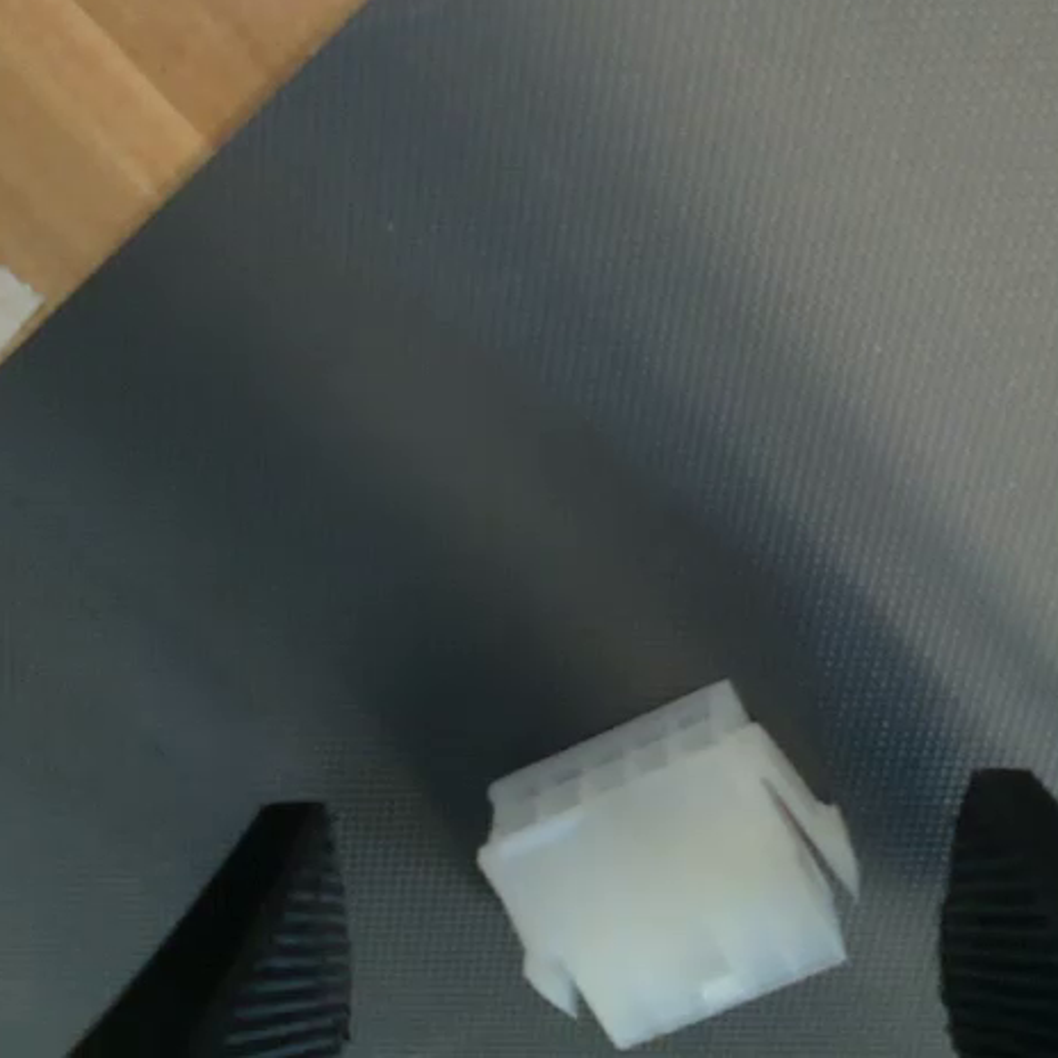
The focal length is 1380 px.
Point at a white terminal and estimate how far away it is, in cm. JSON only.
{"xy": [669, 885], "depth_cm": 11.7}
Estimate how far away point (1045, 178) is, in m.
0.108
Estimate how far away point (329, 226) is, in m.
0.112
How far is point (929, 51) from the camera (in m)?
0.105
